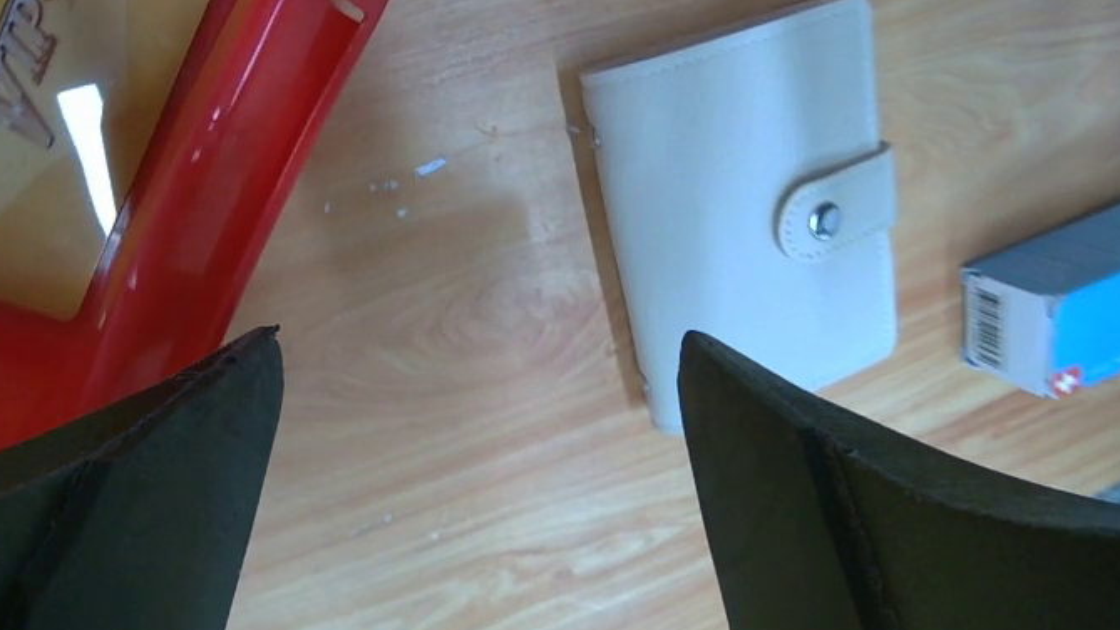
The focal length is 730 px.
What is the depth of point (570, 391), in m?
0.21
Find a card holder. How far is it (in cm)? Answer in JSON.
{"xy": [745, 161], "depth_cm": 18.0}
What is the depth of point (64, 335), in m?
0.16
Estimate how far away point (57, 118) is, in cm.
15.2
